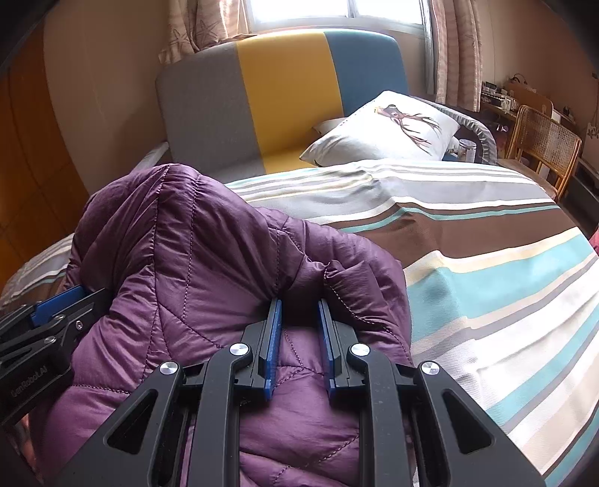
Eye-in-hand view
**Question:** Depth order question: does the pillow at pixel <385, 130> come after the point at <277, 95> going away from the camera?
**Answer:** nope

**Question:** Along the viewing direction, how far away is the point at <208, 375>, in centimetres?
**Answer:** Roughly 6.3 centimetres from the viewpoint.

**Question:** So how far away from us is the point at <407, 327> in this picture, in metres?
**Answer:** That's 0.109 metres.

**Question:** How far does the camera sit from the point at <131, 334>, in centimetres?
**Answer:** That's 9.2 centimetres.

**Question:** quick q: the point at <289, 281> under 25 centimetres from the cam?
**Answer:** yep

